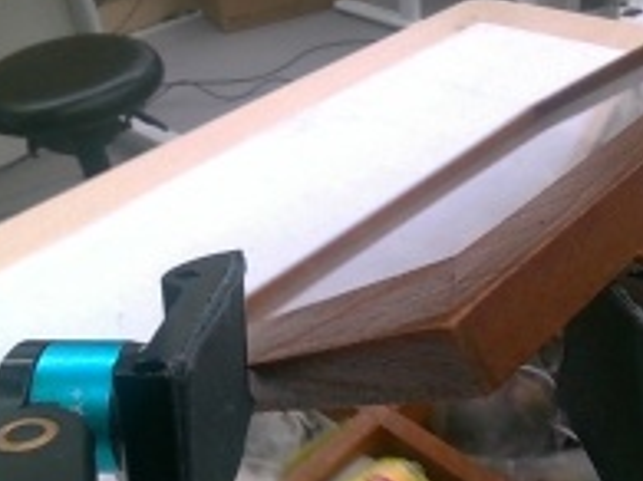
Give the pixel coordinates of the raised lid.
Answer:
(568, 219)

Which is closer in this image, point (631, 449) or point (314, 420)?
point (631, 449)

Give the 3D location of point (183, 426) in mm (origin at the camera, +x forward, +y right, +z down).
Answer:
(75, -15, 20)

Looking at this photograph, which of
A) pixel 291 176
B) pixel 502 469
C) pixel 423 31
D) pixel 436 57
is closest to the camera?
pixel 502 469

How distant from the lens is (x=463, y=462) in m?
0.203

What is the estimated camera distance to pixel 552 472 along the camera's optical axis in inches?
7.79

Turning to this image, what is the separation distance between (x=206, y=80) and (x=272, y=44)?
32.2cm

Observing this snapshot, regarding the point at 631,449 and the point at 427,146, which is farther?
the point at 427,146

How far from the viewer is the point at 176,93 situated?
2165 millimetres

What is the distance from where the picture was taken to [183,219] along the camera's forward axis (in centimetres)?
42.9

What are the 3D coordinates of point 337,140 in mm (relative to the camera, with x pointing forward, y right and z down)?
(488, 12, -67)

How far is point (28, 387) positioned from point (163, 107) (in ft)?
6.891

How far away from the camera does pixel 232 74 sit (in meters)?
2.249

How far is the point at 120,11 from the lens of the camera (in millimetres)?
2592

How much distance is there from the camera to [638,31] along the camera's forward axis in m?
0.602

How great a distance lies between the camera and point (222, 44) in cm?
247.3

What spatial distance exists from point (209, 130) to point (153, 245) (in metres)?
0.175
